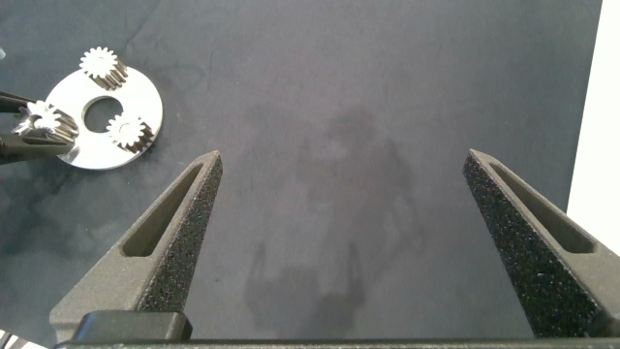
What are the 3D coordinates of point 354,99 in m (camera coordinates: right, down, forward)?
(0.053, -0.101, 0.421)

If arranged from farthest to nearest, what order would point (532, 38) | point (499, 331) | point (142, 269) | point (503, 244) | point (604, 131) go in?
point (532, 38) → point (604, 131) → point (499, 331) → point (503, 244) → point (142, 269)

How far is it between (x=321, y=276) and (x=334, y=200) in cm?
9.1

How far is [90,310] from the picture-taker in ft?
0.211

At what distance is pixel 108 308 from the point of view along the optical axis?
6.5 centimetres

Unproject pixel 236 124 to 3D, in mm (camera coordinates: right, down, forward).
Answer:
(-99, -64, 401)

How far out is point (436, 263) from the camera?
1.231 feet

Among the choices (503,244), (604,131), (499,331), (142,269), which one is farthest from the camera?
(604,131)

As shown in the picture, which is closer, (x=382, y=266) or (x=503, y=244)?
(x=503, y=244)

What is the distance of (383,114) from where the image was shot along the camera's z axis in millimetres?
418

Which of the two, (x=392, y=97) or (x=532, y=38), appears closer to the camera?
(x=392, y=97)

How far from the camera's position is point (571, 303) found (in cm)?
7.2

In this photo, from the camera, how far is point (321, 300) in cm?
35.6

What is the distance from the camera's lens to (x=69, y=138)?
1.180ft

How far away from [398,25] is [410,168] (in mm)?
215

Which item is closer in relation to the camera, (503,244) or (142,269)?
(142,269)

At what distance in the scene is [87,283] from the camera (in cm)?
7.0

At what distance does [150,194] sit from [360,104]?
0.939ft

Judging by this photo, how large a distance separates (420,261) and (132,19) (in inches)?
19.53

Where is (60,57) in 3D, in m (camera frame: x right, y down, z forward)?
(-0.333, -0.154, 0.409)

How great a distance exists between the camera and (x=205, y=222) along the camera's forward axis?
113mm

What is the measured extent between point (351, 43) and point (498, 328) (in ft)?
1.331

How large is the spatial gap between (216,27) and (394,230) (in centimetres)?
36.2
